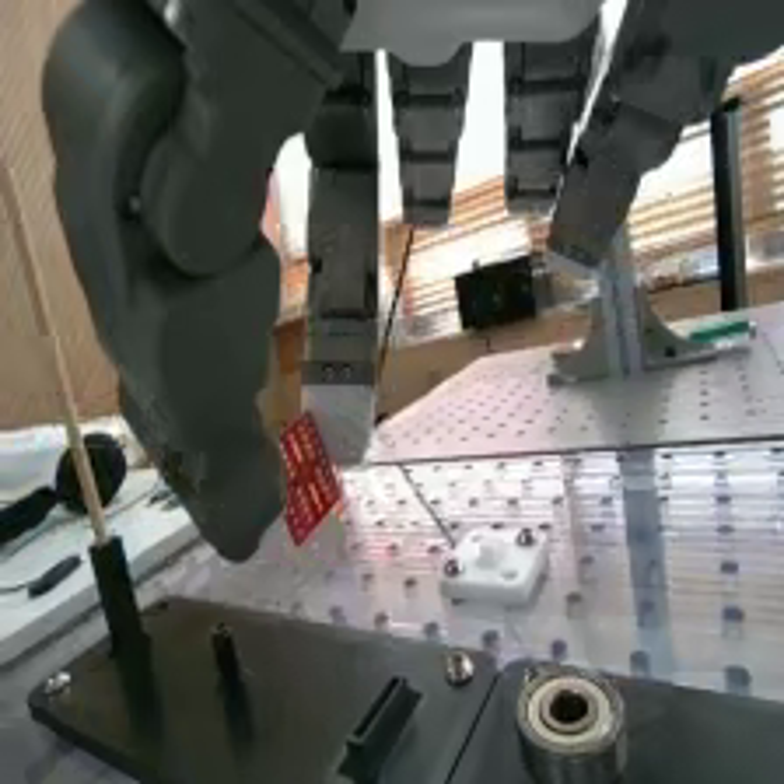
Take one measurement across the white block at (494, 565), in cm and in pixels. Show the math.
True span ≈ 4.1 cm
Opposite edges: (447, 561), (545, 570)
Span in pixels = √((545 − 447)² + (570 − 561)²) = 98 px
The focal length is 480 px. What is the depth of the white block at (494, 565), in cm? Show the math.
Depth = focal length × true span ÷ span in pixels = 480 × 4.1 ÷ 98 = 20.1 cm
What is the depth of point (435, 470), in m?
0.354
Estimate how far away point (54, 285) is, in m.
2.208
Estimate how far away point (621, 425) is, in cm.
33.9
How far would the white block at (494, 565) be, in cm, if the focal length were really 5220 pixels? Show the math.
Depth = focal length × true span ÷ span in pixels = 5220 × 4.1 ÷ 98 = 218.4 cm
